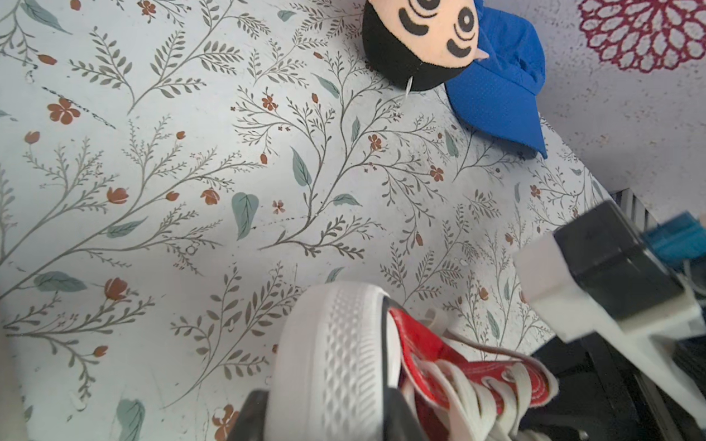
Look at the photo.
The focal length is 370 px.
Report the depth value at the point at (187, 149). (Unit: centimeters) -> About 24.8cm
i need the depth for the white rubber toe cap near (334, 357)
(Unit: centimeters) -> About 8.0cm
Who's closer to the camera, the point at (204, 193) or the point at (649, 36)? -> The point at (204, 193)
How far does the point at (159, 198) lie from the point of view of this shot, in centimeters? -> About 22.8cm
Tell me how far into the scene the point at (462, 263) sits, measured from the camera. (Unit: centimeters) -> About 34.6cm
